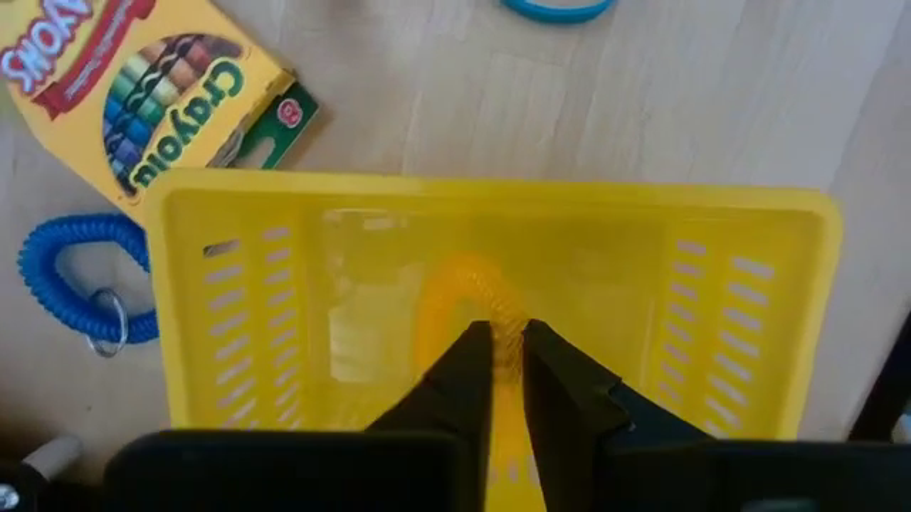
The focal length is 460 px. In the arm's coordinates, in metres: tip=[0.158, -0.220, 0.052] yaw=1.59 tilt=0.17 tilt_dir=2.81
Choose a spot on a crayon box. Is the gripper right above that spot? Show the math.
Crayon box: at (135, 86)
Where the gripper would land: (479, 284)
Error right in the image ~ -0.107 m
Error up in the image ~ 0.066 m
Image right, in the arm's axes = (cos(yaw), sin(yaw)) = (cos(1.59), sin(1.59)) = (-0.019, 1.000)
Image up, in the arm's axes = (-sin(yaw), cos(yaw)) = (-1.000, -0.019)
Move = error right * image right + error up * image up = -0.107 * (-0.019, 1.000) + 0.066 * (-1.000, -0.019) = (-0.064, -0.108) m
Target = tip + move = (0.158, -0.220) + (-0.064, -0.108) = (0.094, -0.328) m
Distance to move = sqrt((-0.064)**2 + (-0.108)**2) = 0.126 m
Lined up (within 0.02 m)? 0.126 >= 0.02, so no
